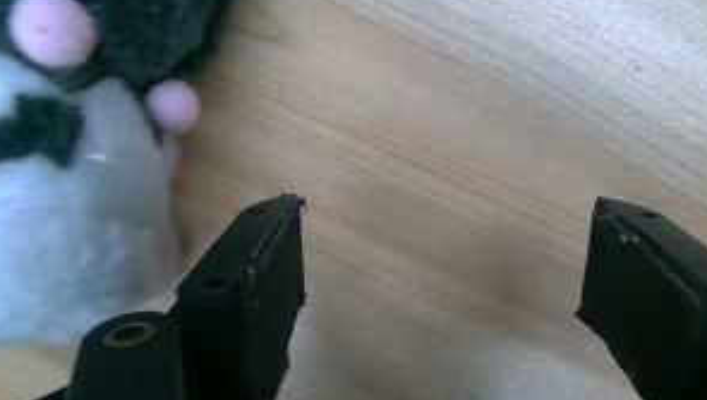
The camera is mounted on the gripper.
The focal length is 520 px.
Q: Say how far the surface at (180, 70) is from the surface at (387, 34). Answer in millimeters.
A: 45 mm
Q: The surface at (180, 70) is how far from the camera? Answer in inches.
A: 4.1 in
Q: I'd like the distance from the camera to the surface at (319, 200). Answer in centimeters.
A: 12.3 cm
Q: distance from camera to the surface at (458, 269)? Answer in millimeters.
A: 121 mm
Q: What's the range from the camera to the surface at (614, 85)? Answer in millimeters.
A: 115 mm
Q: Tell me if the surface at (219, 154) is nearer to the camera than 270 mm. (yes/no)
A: Yes
